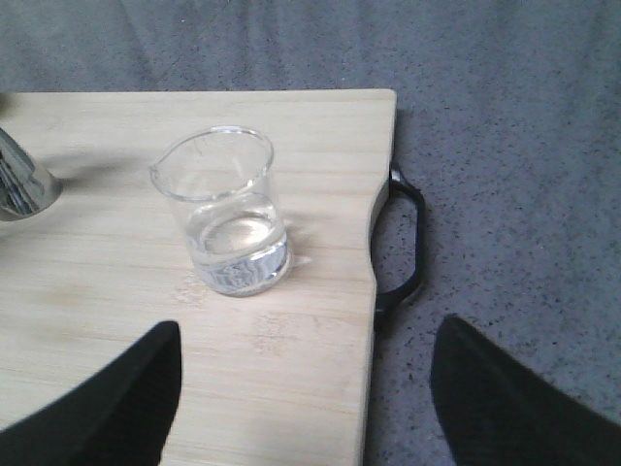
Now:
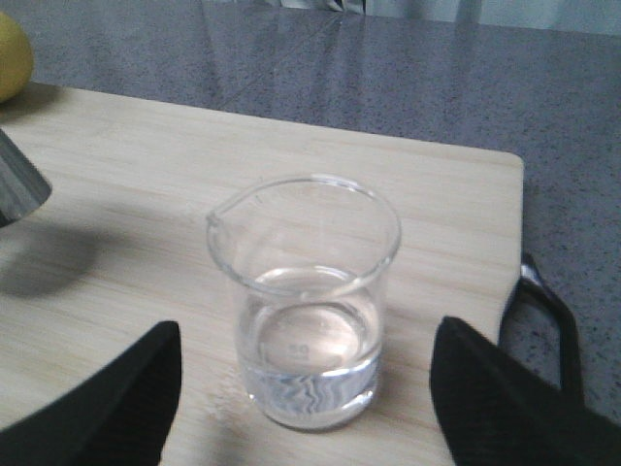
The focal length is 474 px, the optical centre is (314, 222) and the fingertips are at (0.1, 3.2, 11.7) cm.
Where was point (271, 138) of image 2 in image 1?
[197, 107]
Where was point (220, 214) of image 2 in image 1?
[157, 164]
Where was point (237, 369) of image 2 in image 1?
[194, 271]
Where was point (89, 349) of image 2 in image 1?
[89, 279]
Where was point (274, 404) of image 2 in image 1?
[221, 283]
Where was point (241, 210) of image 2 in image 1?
[171, 159]
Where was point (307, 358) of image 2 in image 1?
[238, 247]
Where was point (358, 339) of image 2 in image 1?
[268, 231]
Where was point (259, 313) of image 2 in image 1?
[203, 231]
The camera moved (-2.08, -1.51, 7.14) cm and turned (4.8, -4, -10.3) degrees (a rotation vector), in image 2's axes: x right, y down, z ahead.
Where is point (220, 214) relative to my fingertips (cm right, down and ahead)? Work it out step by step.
Same point in image 1: (157, 164)
Lens distortion: small
Without the rotation = (157, 164) rotated by (-4.8, 4, 10.3) degrees = (203, 181)
Parallax in y = 181 - 214 = -33 px
Pixels from centre = 181 - 222 = -41 px
Depth = (focal length × move down - pixels from centre × move ahead) / parallax = (474 × (-1.51) - (-41) × 7.14) / (-33) = (-715.74 - (-292.74)) / (-33) = -423 / (-33) = 12.8 cm
Right of the camera = (x - centre x) × depth / focal length = (220 - 314) × 12.8 / 474 = -2.5 cm
Down from the camera = (y - centre y) × depth / focal length = (214 - 222) × 12.8 / 474 = -0.2 cm
Offset = (right, down, depth) - fingertips = (-2.5, -0.2, 12.8) - (0.1, 3.2, 11.7) = (-2.6, -3.4, 1.1) cm
If I closed now, would that point be between the fingertips? no
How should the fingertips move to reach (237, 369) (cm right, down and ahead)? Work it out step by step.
Same point in image 1: (194, 271)
Lens distortion: small
Without the rotation = (194, 271) rotated by (-4.8, 4, 10.3) degrees = (217, 291)
Parallax in y = 291 - 369 = -78 px
Pixels from centre = 291 - 222 = 69 px
Depth = (focal length × move down - pixels from centre × move ahead) / parallax = (474 × (-1.51) - 69 × 7.14) / (-78) = (-715.74 - 492.66) / (-78) = -1208.4 / (-78) = 15.5 cm
Right of the camera = (x - centre x) × depth / focal length = (237 - 314) × 15.5 / 474 = -2.5 cm
Down from the camera = (y - centre y) × depth / focal length = (369 - 222) × 15.5 / 474 = 4.8 cm
Offset = (right, down, depth) - fingertips = (-2.5, 4.8, 15.5) - (0.1, 3.2, 11.7) = (-2.6, 1.6, 3.8) cm
If I closed now, would that point be between the fingertips? no
